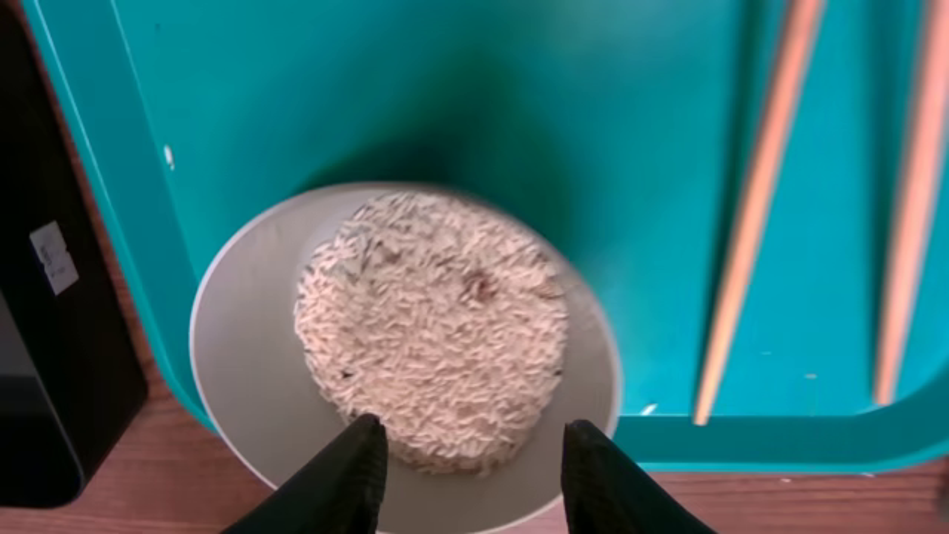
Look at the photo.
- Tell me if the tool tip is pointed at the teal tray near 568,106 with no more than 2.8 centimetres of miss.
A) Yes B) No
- B
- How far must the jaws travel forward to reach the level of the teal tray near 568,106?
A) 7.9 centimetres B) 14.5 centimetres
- A
